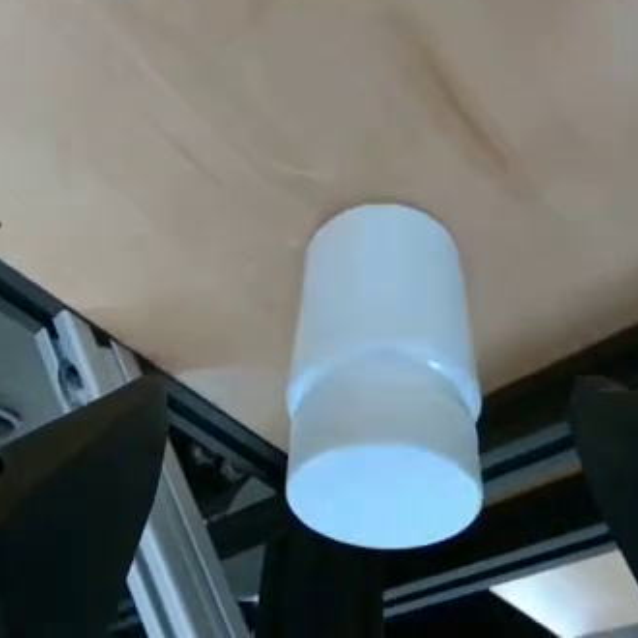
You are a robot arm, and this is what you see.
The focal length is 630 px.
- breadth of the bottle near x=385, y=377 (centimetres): 4
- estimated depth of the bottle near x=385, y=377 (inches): 5
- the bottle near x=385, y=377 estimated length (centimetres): 8
